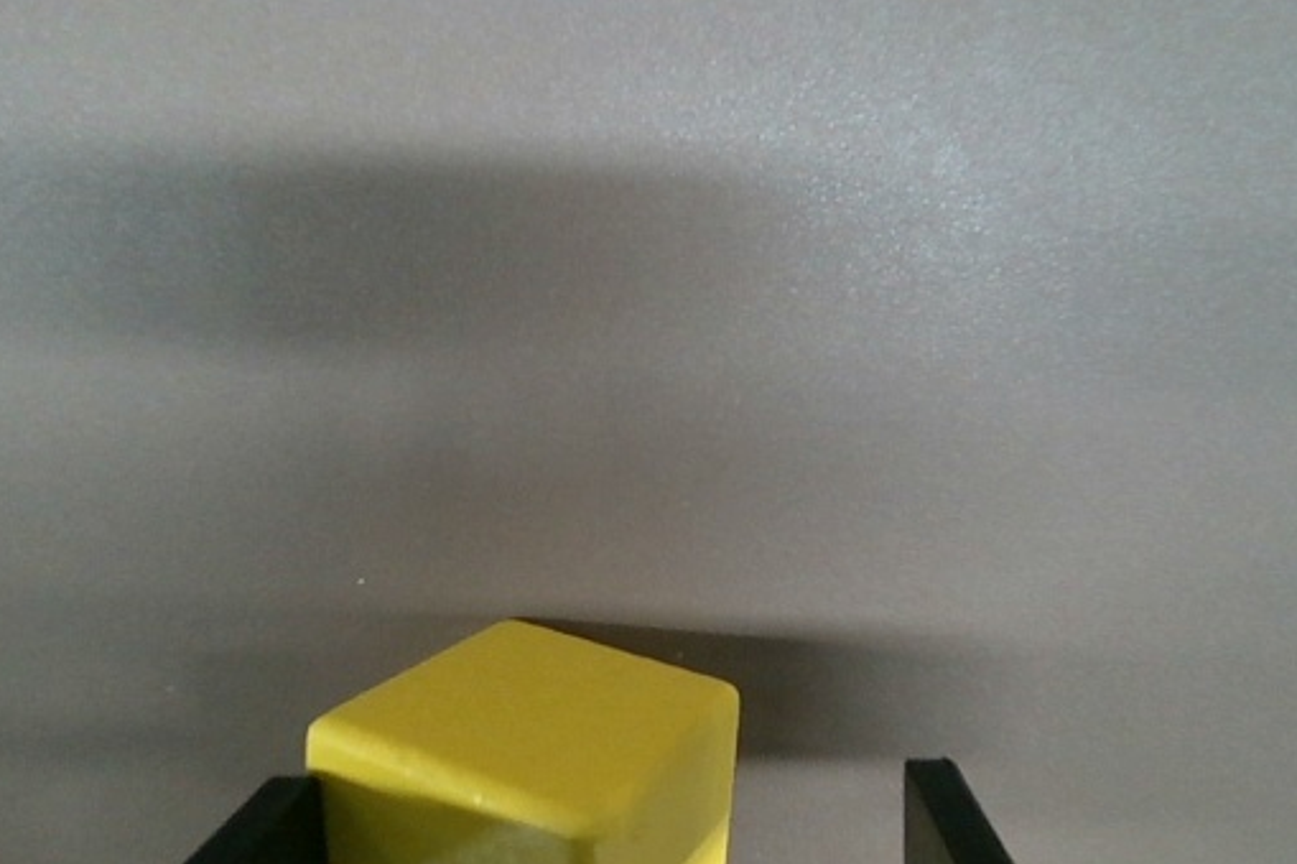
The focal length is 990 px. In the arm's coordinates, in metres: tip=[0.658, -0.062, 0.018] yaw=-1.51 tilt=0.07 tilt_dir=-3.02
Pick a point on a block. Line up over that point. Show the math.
Block: at (528, 842)
Where the gripper would land: (616, 783)
Error right in the picture ~ -0.009 m
Error up in the picture ~ 0.012 m (as if seen from straight overhead; perspective puts the point's pixel below the landing spot)
Picture right, in the arm's axes = (cos(yaw), sin(yaw)) = (cos(-1.51), sin(-1.51)) = (0.061, -0.998)
Picture up, in the arm's axes = (-sin(yaw), cos(yaw)) = (0.998, 0.061)
Move = error right * picture right + error up * picture up = -0.009 * (0.061, -0.998) + 0.012 * (0.998, 0.061) = (0.011, 0.010) m
New position = tip + move = (0.658, -0.062) + (0.011, 0.010) = (0.669, -0.052) m
Distance to move = sqrt(0.011**2 + 0.010**2) = 0.015 m
Lined up already (within 0.02 m)? 0.015 < 0.02, so yes
